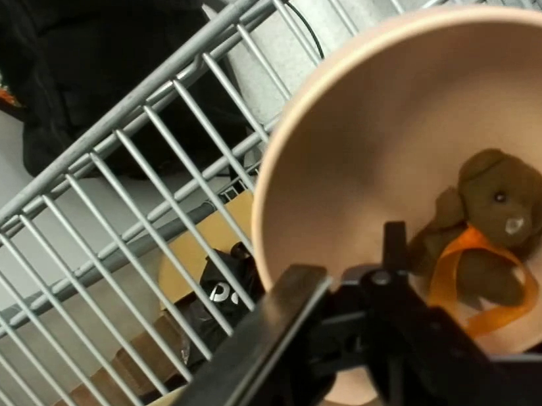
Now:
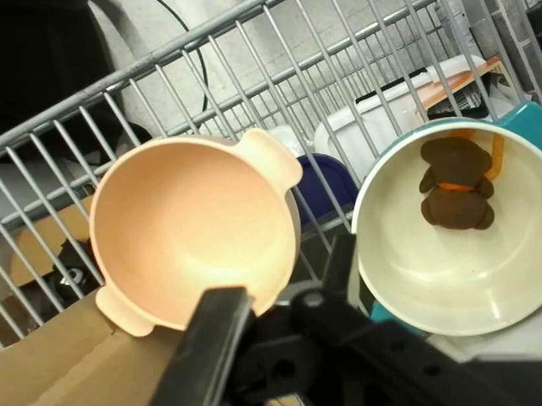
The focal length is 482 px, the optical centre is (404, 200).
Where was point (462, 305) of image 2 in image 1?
out of view
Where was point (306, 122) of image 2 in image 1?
hidden
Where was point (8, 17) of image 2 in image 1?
[133, 22]
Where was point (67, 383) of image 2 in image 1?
out of view
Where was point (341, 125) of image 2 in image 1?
hidden
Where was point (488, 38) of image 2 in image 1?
out of view
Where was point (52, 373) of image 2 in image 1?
out of view
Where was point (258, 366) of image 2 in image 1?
on the gripper
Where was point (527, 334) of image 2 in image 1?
out of view
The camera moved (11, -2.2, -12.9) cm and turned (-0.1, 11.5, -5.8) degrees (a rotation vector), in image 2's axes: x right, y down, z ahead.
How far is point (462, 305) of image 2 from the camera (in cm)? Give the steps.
Same point in image 1: out of view, so can't triangulate
Depth by eye ≈ 29.8 cm
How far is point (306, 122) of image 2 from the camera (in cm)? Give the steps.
Same point in image 1: hidden, so can't triangulate
Depth by eye ≈ 97.2 cm
